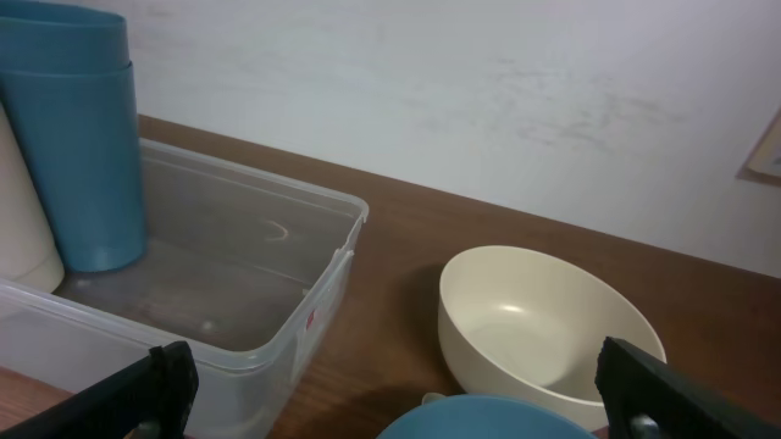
Is the blue cup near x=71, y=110 in the direction the gripper goes when it moves right in the camera image? Return JSON.

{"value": "no"}

Would lifting the blue cup straight up in the picture leave it on the right side of the image? Return JSON.

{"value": "no"}

